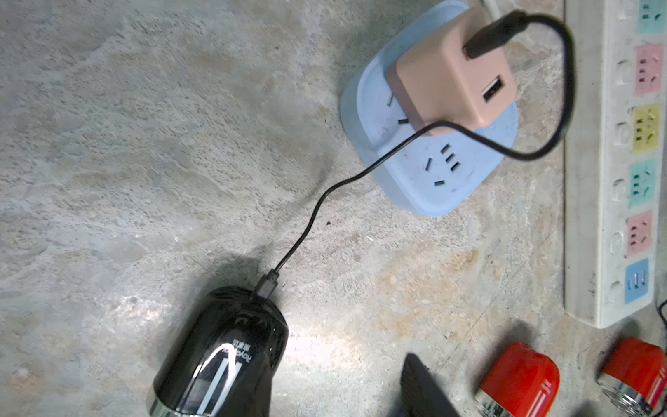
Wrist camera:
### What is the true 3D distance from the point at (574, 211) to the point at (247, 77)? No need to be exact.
Around 278 mm.

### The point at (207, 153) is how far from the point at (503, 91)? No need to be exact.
Around 145 mm.

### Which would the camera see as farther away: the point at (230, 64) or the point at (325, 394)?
The point at (325, 394).

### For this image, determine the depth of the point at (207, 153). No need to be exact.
Around 151 mm.

